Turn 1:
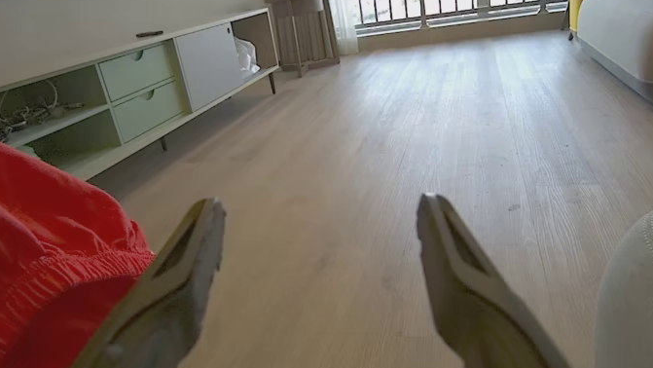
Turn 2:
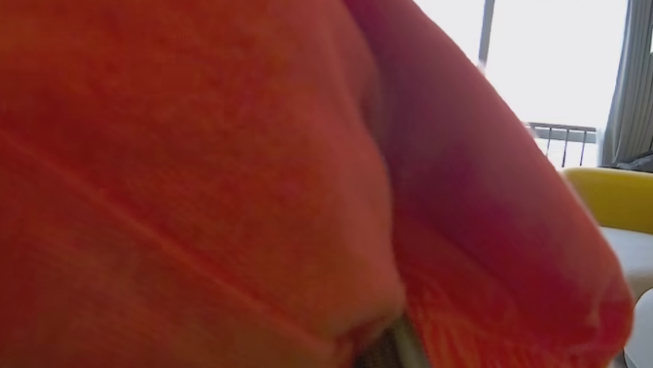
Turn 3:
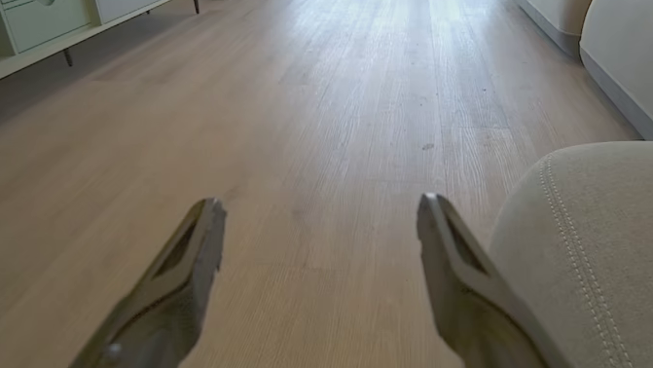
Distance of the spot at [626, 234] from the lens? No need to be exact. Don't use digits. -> thirty-six centimetres
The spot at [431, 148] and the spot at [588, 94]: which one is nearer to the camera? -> the spot at [431, 148]
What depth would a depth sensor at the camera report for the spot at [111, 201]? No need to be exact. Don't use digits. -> one hundred six centimetres
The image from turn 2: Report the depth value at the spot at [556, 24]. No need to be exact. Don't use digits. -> three hundred fifty-three centimetres
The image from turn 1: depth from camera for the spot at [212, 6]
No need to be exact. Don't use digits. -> two hundred seventy-three centimetres
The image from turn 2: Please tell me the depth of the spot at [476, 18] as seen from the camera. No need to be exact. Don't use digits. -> three hundred sixty-six centimetres
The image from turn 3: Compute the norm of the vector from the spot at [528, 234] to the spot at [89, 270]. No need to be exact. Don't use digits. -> seventy-six centimetres
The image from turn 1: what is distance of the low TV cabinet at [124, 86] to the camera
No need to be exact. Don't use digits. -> one hundred sixty-one centimetres
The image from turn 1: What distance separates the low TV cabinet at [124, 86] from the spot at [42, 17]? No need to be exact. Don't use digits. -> forty-four centimetres
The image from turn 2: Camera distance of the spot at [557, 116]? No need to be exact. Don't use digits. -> three hundred fifty-nine centimetres
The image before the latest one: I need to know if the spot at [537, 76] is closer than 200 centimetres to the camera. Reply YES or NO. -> NO
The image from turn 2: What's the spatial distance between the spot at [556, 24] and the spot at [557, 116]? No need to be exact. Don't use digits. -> sixty-nine centimetres
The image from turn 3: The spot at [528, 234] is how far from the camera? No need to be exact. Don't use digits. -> forty-four centimetres
